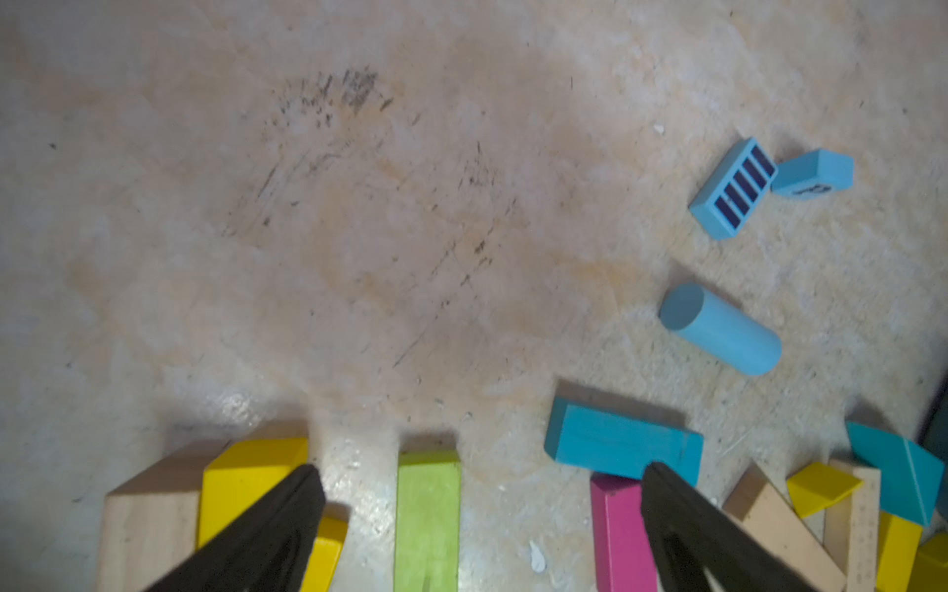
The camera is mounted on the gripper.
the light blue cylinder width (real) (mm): 28
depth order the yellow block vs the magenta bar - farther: magenta bar
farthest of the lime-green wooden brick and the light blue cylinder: light blue cylinder
